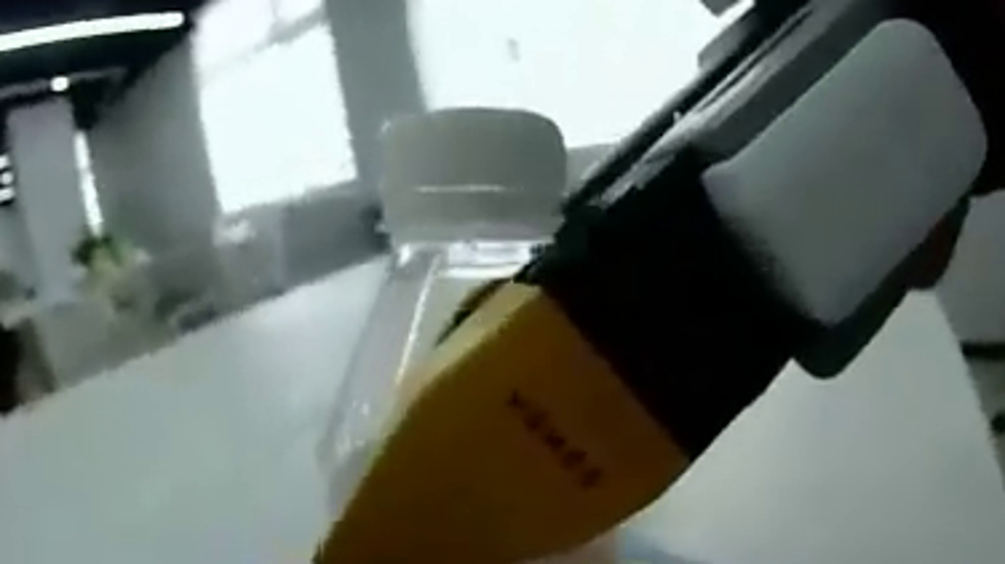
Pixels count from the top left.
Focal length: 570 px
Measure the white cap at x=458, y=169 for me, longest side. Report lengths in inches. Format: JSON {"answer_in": 1.3}
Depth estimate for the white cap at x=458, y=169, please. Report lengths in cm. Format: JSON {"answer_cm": 9.1}
